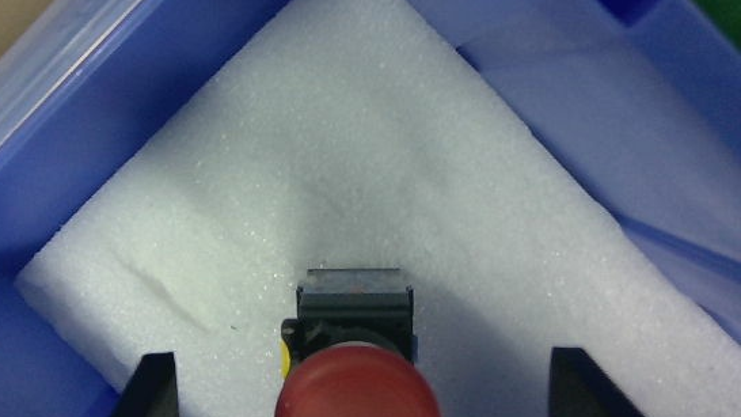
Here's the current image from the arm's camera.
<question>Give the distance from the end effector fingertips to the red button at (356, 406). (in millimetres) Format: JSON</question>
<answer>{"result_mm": 18}</answer>
